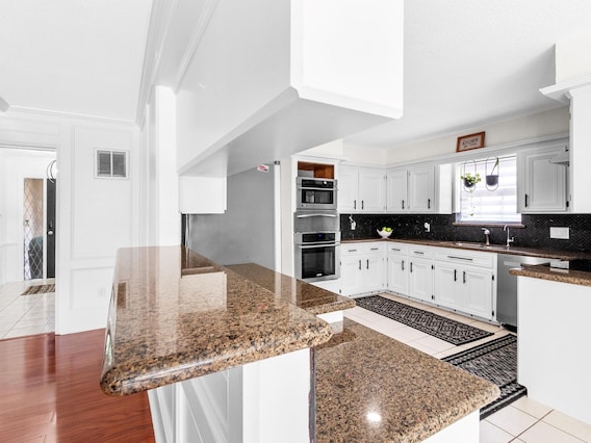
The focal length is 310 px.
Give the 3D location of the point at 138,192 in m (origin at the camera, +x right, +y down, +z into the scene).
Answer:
(-1.92, -0.35, 3.85)

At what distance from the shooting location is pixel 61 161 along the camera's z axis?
3515 millimetres

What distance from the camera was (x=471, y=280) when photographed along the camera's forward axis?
394 cm

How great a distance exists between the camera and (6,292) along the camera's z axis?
16.8 feet

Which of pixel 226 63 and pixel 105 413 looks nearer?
pixel 226 63

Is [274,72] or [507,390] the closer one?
[274,72]

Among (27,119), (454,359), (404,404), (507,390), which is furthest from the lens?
(27,119)

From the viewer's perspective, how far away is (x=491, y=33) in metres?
2.13

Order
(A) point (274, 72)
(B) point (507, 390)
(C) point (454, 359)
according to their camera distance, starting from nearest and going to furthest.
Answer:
(A) point (274, 72)
(B) point (507, 390)
(C) point (454, 359)

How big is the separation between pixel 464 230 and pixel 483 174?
0.84 m

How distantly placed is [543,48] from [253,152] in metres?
2.49

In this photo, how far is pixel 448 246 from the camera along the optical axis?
4196 millimetres

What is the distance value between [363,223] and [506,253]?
2388mm

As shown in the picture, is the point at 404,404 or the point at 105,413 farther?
the point at 105,413

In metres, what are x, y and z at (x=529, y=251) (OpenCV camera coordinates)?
(2.66, 0.34, 3.55)

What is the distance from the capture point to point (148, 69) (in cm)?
215

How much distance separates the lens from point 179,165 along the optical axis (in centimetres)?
191

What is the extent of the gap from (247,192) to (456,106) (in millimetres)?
2641

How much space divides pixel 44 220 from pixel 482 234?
796 centimetres

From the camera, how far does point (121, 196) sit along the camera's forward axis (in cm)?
380

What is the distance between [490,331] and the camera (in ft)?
11.6

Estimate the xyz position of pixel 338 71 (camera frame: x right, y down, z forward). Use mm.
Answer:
(91, -316, 657)

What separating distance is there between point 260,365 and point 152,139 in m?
2.31
